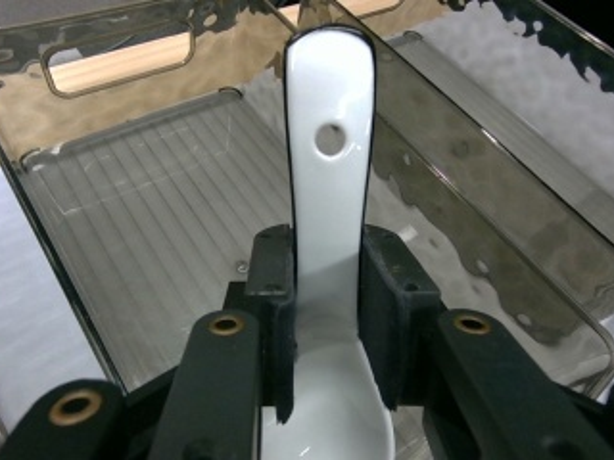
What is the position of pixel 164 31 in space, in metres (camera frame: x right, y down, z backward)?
(-0.082, -0.113, -0.233)

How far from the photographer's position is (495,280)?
0.609 ft

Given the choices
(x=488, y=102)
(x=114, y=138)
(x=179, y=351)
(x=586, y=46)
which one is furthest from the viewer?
(x=488, y=102)

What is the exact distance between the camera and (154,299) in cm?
20.4

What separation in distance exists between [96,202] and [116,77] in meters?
0.074

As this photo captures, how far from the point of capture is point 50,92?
218 millimetres

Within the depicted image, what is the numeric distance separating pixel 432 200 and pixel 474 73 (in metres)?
0.224

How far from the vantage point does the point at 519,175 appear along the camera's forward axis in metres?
0.203

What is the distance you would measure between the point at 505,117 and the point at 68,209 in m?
0.328

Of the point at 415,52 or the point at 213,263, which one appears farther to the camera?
the point at 415,52

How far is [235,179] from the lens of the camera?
0.255 m

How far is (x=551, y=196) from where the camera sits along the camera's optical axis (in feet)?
0.638

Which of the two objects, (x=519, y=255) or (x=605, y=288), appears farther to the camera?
(x=605, y=288)

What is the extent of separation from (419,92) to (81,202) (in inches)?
7.65

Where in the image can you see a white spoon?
[327,171]

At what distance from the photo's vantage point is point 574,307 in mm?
162

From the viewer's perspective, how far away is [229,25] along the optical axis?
0.824 feet

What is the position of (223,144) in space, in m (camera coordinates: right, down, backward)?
(-0.054, -0.055, -0.268)
